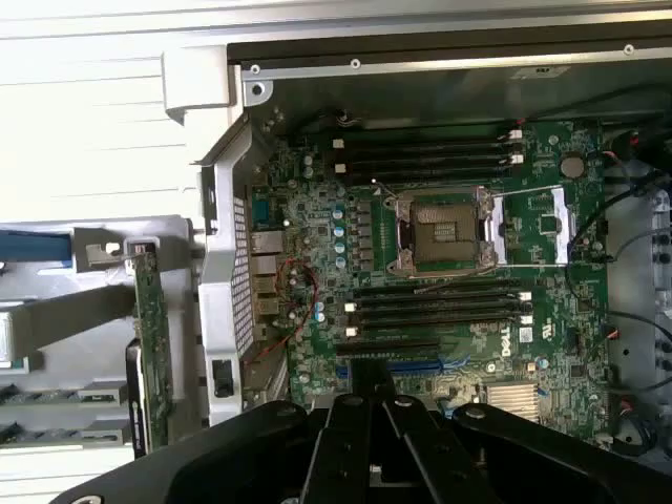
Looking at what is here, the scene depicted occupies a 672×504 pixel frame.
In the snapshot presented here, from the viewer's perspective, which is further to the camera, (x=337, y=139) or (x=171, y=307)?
(x=171, y=307)

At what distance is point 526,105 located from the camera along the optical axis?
0.313m

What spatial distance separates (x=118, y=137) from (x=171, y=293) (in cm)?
15.0

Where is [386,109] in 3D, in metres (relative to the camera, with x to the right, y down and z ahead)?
(0.038, -0.109, 0.306)

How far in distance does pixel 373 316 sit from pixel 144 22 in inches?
13.13

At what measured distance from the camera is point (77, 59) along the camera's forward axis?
369 millimetres

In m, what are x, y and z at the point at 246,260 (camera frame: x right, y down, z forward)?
(-0.068, 0.003, 0.315)

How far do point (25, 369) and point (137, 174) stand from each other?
198 mm

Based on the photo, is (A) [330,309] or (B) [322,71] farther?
(A) [330,309]

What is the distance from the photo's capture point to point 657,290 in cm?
37.7

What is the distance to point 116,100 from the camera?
370mm

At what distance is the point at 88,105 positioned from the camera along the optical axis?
0.371m

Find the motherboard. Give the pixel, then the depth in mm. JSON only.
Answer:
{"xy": [557, 352], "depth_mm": 364}

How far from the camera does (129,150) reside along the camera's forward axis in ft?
1.221

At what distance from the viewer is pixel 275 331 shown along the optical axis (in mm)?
353

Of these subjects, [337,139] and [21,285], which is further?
[21,285]

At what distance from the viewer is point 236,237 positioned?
0.226 m

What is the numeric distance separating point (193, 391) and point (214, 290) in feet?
0.707
